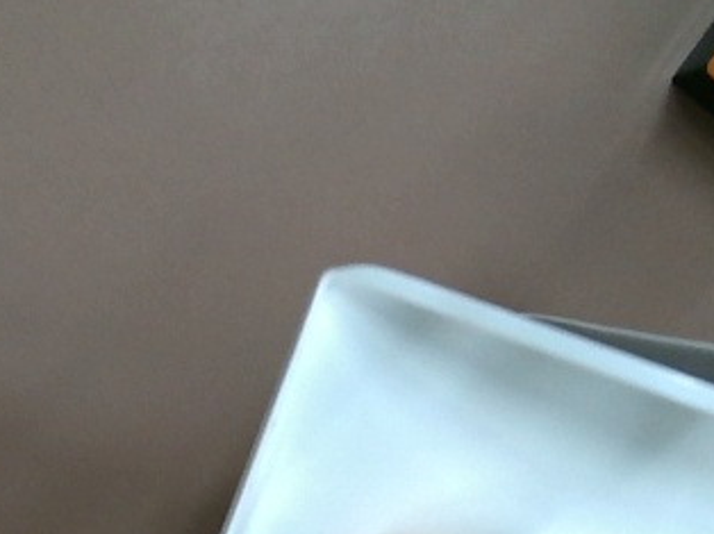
The point at 706,92 is at a depth of 17.3 in.
From the lens, the point at 192,196 is about 16.6 in away.
The point at 387,423 lies at roughly 8.2 in from the camera.
distance from the point at 62,287 to the point at 706,92 is roughly 12.5 in
In the real scene, the point at 180,530 and the point at 46,385 are separated by 3.9 in, point to point.
